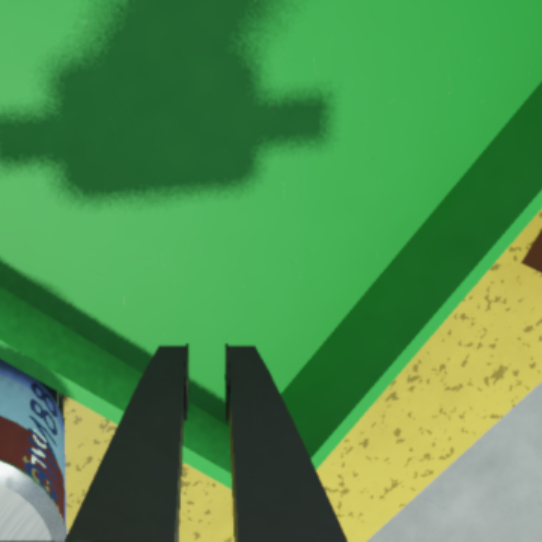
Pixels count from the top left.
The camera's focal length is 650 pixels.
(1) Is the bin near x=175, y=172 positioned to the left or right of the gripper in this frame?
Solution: Left
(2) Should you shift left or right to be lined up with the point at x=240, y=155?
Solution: Right
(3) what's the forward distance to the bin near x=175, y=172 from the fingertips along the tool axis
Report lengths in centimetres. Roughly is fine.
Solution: 15cm
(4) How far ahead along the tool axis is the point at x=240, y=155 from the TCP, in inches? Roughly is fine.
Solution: 6in
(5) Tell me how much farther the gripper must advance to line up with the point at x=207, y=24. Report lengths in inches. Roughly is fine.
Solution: 6in
